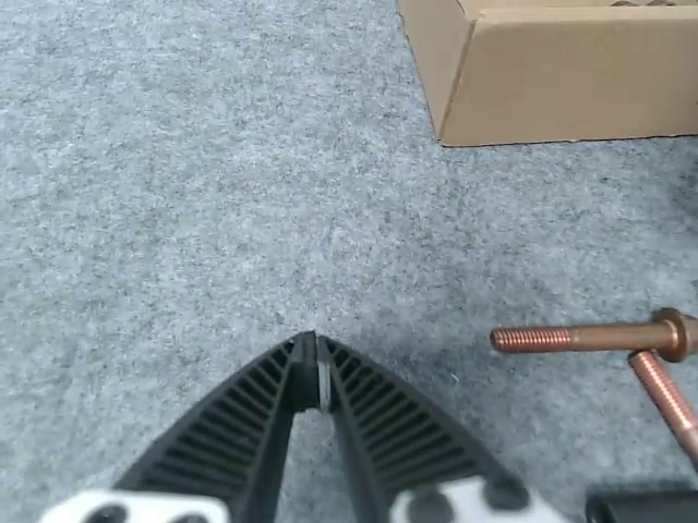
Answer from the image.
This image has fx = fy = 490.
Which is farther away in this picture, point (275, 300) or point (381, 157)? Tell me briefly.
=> Between point (275, 300) and point (381, 157), the more distant from the lens is point (381, 157).
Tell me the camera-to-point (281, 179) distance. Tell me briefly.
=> The range from the camera to point (281, 179) is 15.8 centimeters.
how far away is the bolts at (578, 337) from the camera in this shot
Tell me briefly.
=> The distance between the lens and the bolts at (578, 337) is 15.5 centimeters.
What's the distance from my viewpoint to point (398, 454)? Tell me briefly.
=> Looking through the camera, point (398, 454) is about 8.5 centimeters away.
